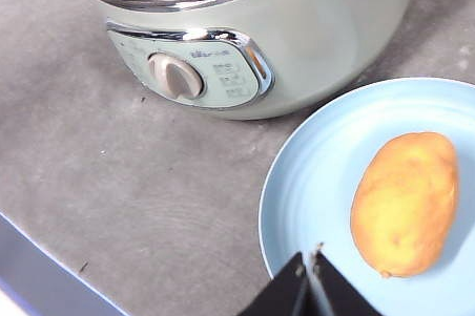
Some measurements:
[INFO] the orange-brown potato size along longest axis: 8.6 centimeters
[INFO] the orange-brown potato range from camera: 26.8 centimeters
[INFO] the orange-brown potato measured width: 6.0 centimeters
